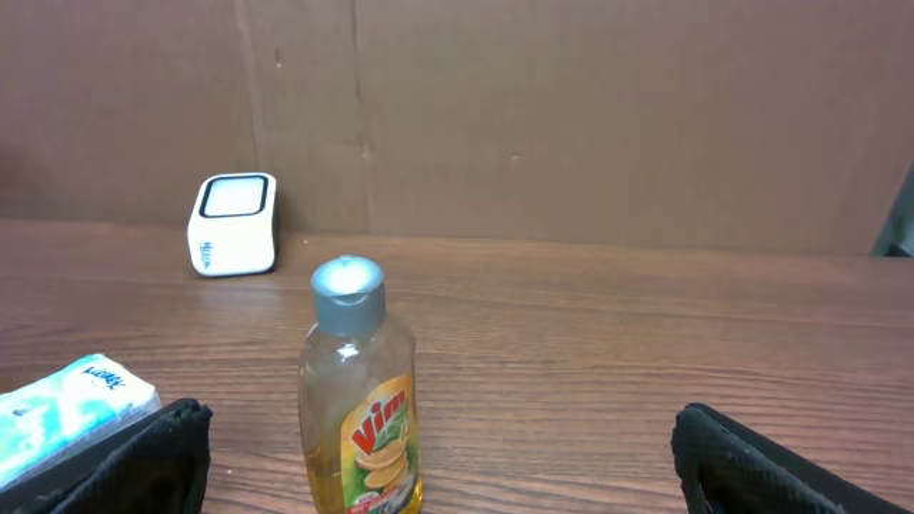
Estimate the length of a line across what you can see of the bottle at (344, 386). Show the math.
Physical size ≈ 5.3 cm
Edge pixels: (299, 389), (413, 382)
Size in pixels = √((413 - 299)² + (389 - 382)²) = 114 px
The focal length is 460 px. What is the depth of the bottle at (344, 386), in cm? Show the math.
Depth = focal length × physical size / size in pixels = 460 × 5.3 / 114 = 21.4 cm
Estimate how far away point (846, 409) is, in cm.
34.8
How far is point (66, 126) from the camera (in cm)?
63.5
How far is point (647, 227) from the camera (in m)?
0.599
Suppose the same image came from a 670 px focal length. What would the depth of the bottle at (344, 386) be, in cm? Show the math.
Depth = focal length × physical size / size in pixels = 670 × 5.3 / 114 = 31.1 cm
